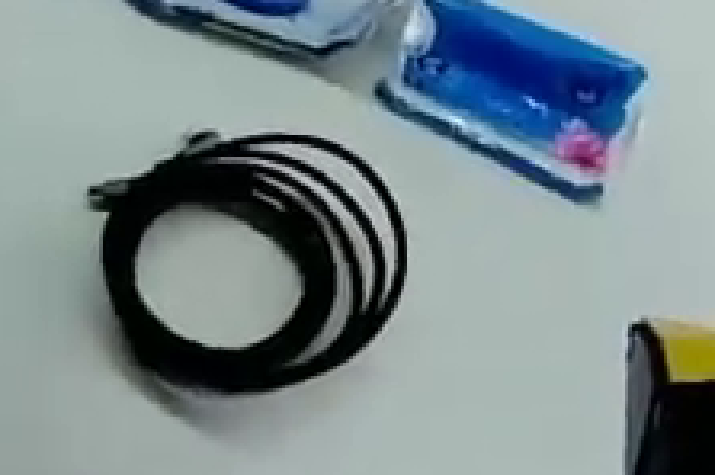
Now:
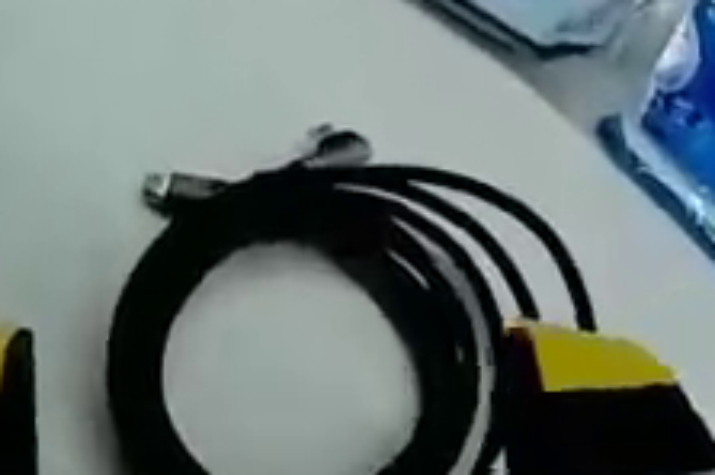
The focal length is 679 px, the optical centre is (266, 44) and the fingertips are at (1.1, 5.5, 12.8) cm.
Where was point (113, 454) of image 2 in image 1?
[126, 349]
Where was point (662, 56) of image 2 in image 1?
[405, 33]
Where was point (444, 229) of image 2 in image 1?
[286, 172]
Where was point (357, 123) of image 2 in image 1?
[208, 124]
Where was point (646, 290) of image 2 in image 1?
[442, 186]
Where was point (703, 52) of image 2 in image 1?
[438, 23]
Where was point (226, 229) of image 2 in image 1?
[146, 206]
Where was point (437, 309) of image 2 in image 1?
[295, 220]
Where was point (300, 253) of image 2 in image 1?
[196, 209]
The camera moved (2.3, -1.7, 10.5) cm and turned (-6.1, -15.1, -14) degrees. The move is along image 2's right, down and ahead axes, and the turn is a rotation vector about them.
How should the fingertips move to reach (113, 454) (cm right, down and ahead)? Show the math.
In image 1: (126, 349)
Lens distortion: too large to triangulate
Depth: about 13.4 cm
Right of the camera: about -3.5 cm
Down from the camera: about 9.5 cm
Offset = (right, down, depth) - fingertips = (-3.5, 9.5, 13.4) - (1.1, 5.5, 12.8) = (-4.6, 4.0, 0.6) cm
Would closing now pinch that exact spot? no
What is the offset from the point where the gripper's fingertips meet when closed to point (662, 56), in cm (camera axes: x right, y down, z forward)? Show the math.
In image 1: (405, 33)
Lens distortion: too large to triangulate
Depth: about 21.9 cm
Right of the camera: about 14.5 cm
Down from the camera: about 0.4 cm
Offset = (right, down, depth) - fingertips = (14.5, 0.4, 21.9) - (1.1, 5.5, 12.8) = (13.4, -5.1, 9.1) cm
Would closing now pinch that exact spot? no
